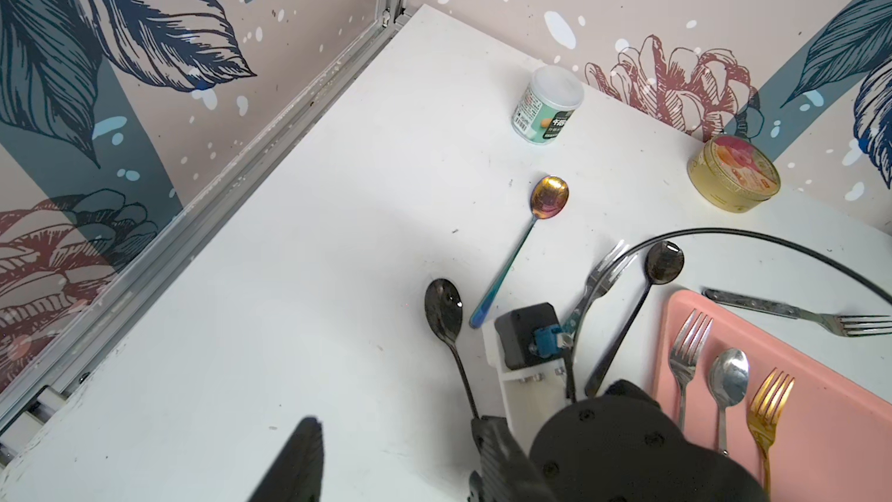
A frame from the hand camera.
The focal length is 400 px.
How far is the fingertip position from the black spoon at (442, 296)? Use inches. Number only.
10.9
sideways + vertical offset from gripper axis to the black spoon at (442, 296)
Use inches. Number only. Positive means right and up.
1.3, -5.7
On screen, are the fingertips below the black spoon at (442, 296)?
yes
